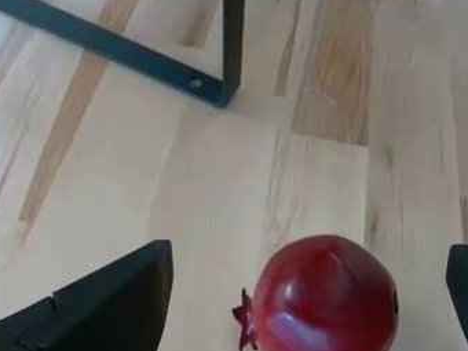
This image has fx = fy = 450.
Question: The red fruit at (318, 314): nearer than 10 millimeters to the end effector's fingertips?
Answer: No.

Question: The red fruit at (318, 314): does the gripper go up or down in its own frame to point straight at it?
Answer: Down.

